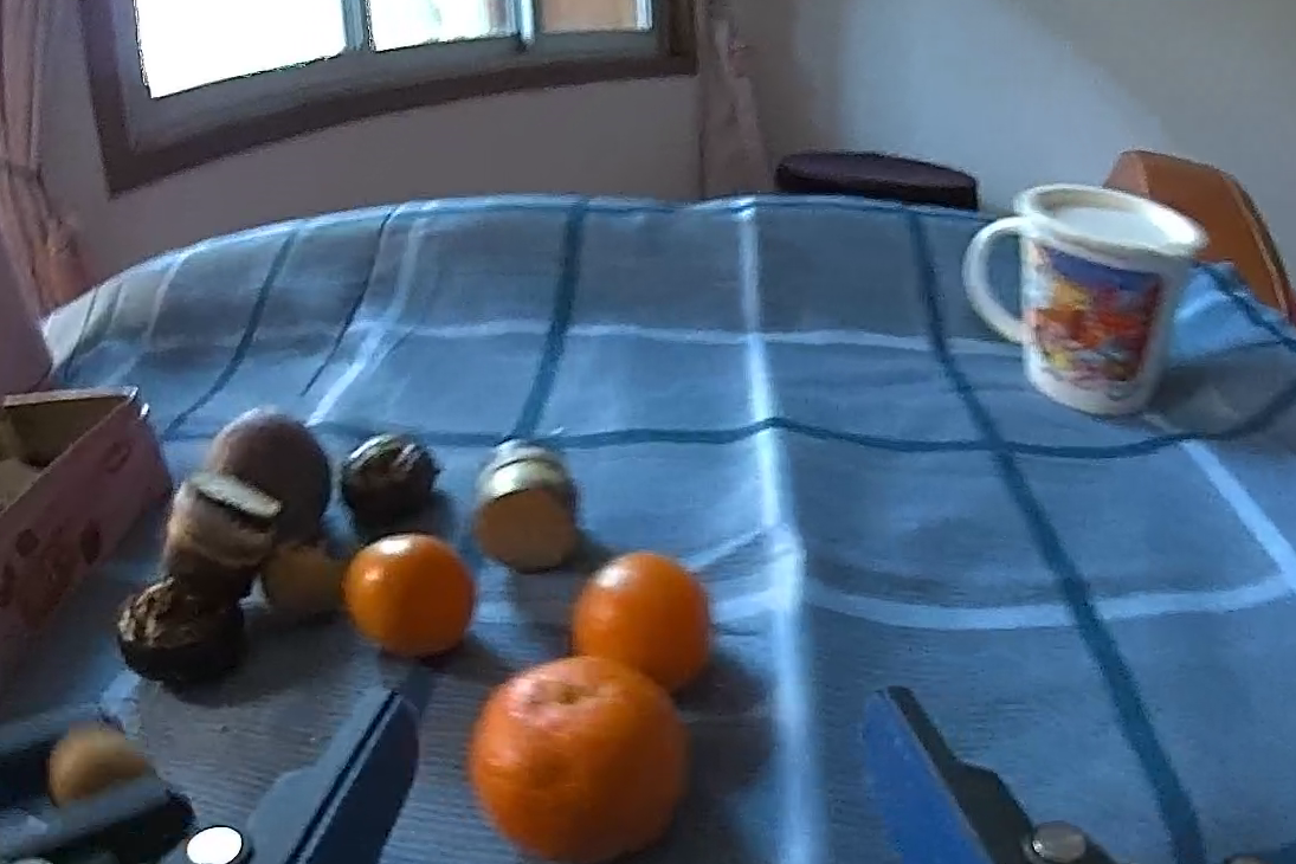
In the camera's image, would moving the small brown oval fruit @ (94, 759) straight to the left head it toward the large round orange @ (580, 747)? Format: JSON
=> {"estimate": "no"}
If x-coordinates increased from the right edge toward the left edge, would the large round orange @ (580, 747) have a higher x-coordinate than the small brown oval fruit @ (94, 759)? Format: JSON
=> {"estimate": "no"}
